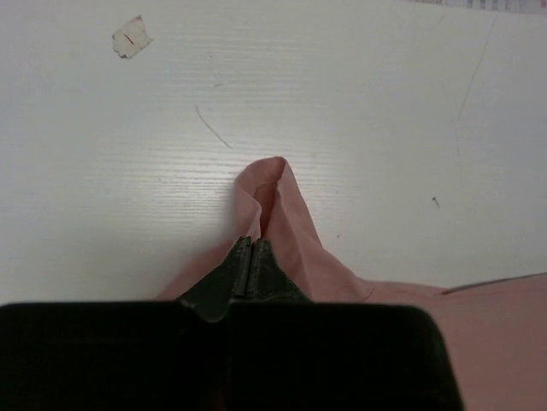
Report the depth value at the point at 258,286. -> Roughly 90 mm from the viewpoint.
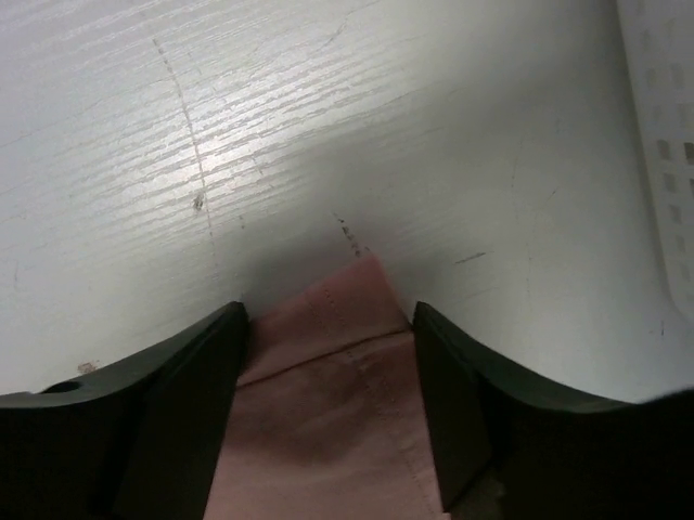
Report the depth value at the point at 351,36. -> Roughly 129 mm from the viewpoint.
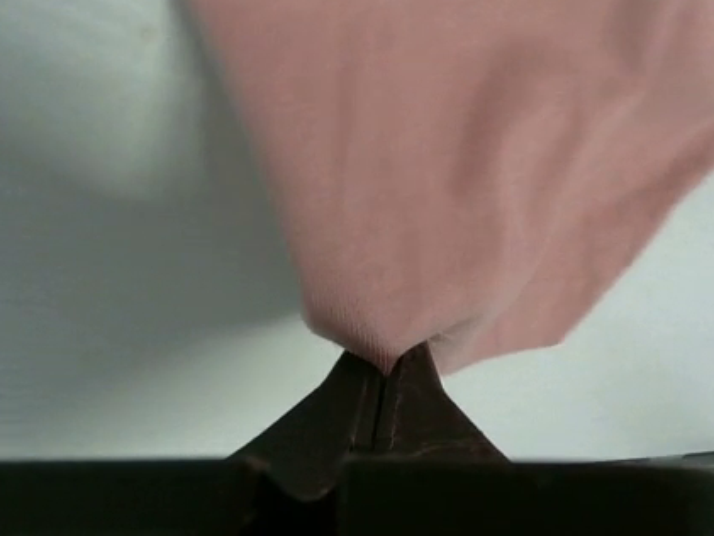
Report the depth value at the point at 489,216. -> Roughly 168 mm from the viewpoint.
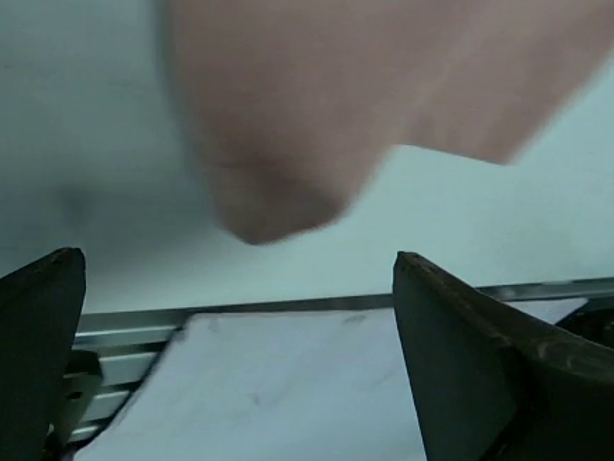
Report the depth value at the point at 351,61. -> Roughly 152 mm from the viewpoint.
